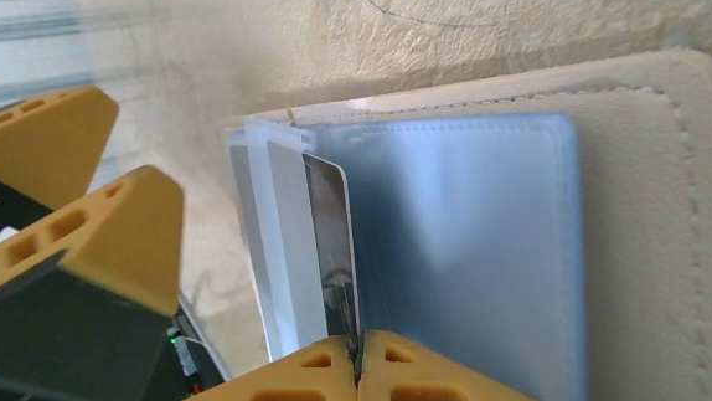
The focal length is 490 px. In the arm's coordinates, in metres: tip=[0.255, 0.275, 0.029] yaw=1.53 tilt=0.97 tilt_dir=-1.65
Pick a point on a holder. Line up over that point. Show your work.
Holder: pixel (696, 258)
Going straight down, the gripper lands at: (411, 331)
Error right in the picture ≈ 0.041 m
Error up in the picture ≈ 0.039 m
Picture right, in the arm's axes = (cos(yaw), sin(yaw)) = (cos(1.53), sin(1.53)) = (0.041, 0.999)
Picture up, in the arm's axes = (-sin(yaw), cos(yaw)) = (-0.999, 0.041)
Move = error right × picture right + error up × picture up = 0.041 × (0.041, 0.999) + 0.039 × (-0.999, 0.041) = (-0.037, 0.043) m
New position = tip + move = (0.255, 0.275) + (-0.037, 0.043) = (0.218, 0.318) m
Distance to move = √((-0.037)² + 0.043²) = 0.057 m
Already lined up (within 0.02 m)? 0.057 ≥ 0.02, so no
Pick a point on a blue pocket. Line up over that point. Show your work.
Blue pocket: pixel (460, 258)
Going straight down, the gripper lands at: (411, 331)
Error right in the picture ≈ 0.011 m
Error up in the picture ≈ 0.023 m
Picture right, in the arm's axes = (cos(yaw), sin(yaw)) = (cos(1.53), sin(1.53)) = (0.041, 0.999)
Picture up, in the arm's axes = (-sin(yaw), cos(yaw)) = (-0.999, 0.041)
Move = error right × picture right + error up × picture up = 0.011 × (0.041, 0.999) + 0.023 × (-0.999, 0.041) = (-0.023, 0.012) m
New position = tip + move = (0.255, 0.275) + (-0.023, 0.012) = (0.232, 0.287) m
Distance to move = √((-0.023)² + 0.012²) = 0.026 m
Already lined up (within 0.02 m)? 0.026 ≥ 0.02, so no
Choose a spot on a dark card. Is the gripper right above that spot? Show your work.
Dark card: pixel (331, 246)
Going straight down, the gripper lands at: (411, 331)
Error right in the picture ≈ -0.015 m
Error up in the picture ≈ 0.016 m
Picture right, in the arm's axes = (cos(yaw), sin(yaw)) = (cos(1.53), sin(1.53)) = (0.041, 0.999)
Picture up, in the arm's axes = (-sin(yaw), cos(yaw)) = (-0.999, 0.041)
Move = error right × picture right + error up × picture up = -0.015 × (0.041, 0.999) + 0.016 × (-0.999, 0.041) = (-0.017, -0.014) m
New position = tip + move = (0.255, 0.275) + (-0.017, -0.014) = (0.238, 0.261) m
Distance to move = √((-0.017)² + (-0.014)²) = 0.022 m
Lined up (within 0.02 m)? 0.022 ≥ 0.02, so no
